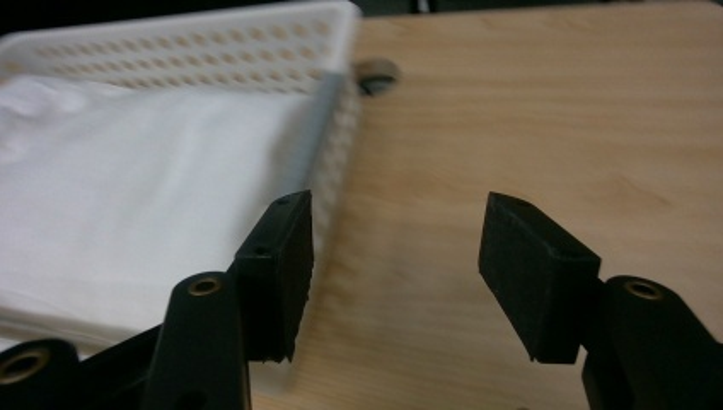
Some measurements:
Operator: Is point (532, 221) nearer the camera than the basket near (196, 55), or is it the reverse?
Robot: point (532, 221)
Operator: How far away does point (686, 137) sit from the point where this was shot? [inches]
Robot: 8.3 in
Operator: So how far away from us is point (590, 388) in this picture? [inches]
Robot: 2.6 in
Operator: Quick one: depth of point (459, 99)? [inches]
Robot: 10.5 in
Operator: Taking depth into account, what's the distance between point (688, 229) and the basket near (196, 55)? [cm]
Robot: 31.8 cm
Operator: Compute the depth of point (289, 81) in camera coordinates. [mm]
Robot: 266 mm
